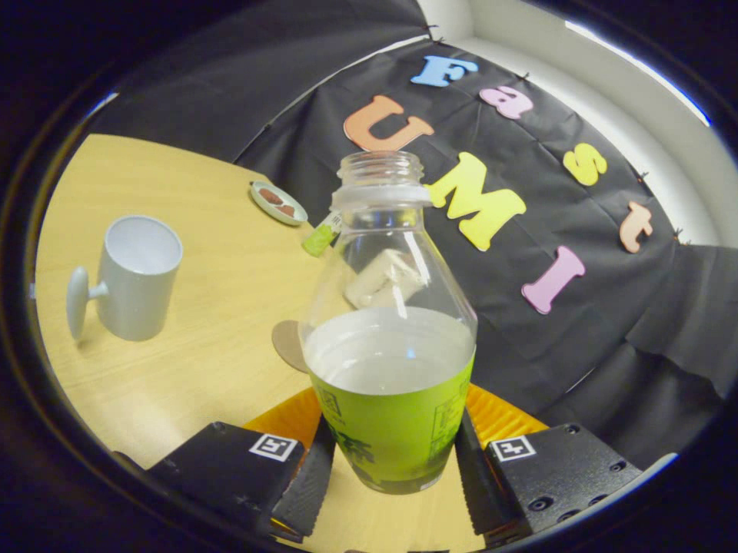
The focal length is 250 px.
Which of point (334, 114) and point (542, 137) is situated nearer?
point (542, 137)

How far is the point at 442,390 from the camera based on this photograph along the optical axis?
0.234 ft

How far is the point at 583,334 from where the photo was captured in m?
0.647

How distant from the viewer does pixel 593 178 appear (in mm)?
604

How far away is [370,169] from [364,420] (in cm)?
10.3

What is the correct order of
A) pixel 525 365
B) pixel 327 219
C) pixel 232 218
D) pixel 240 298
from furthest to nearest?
pixel 525 365 > pixel 327 219 > pixel 232 218 > pixel 240 298

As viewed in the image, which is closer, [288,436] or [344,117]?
[288,436]

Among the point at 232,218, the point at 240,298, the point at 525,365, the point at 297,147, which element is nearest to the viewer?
the point at 240,298

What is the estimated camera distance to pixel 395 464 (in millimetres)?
80

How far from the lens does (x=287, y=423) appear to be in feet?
0.290

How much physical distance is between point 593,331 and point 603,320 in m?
0.066

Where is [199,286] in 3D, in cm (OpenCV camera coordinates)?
(-23.9, 1.5, 28.5)

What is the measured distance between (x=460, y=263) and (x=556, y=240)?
392 mm

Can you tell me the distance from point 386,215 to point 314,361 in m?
0.063

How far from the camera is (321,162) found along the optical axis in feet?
2.771

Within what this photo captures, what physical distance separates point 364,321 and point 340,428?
2.20 inches

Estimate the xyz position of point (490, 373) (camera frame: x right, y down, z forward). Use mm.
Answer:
(438, 415, 769)

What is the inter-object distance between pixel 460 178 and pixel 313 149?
1.906ft

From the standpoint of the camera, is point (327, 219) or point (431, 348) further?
point (327, 219)

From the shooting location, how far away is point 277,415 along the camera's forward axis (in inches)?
3.69

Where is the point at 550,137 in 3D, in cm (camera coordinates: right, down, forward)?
(70.4, -66.5, 63.3)

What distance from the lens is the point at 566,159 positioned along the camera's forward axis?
0.629m

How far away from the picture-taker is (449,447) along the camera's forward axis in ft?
0.289
